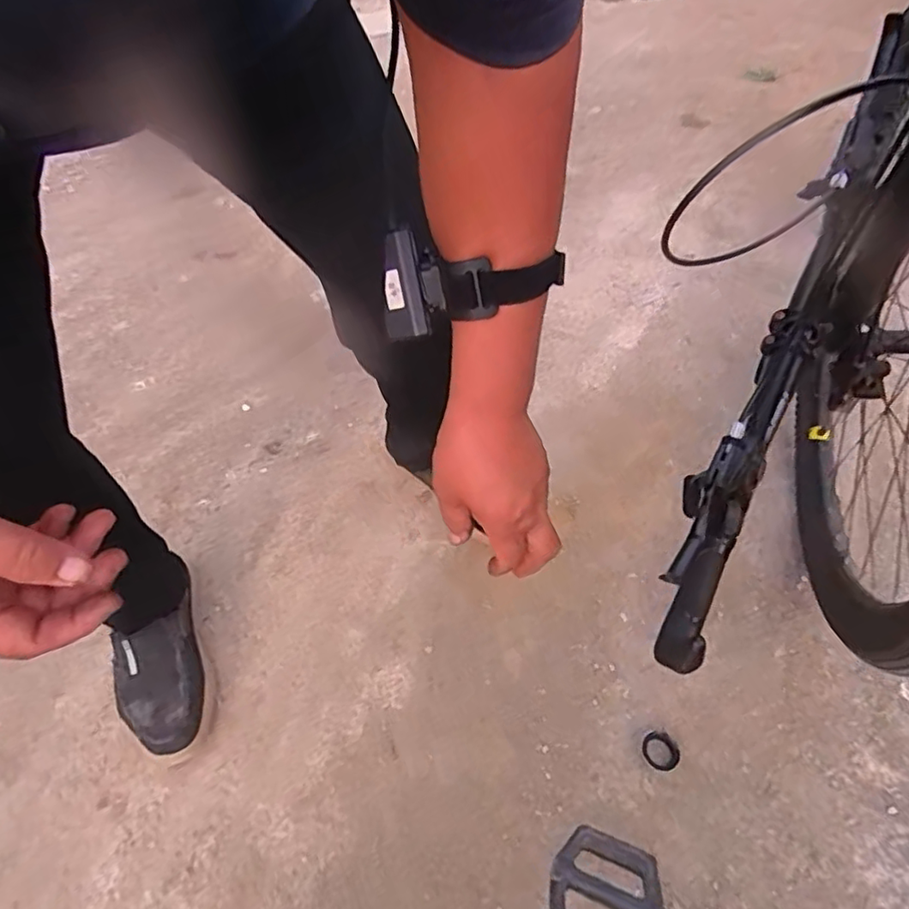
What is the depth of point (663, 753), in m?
0.681
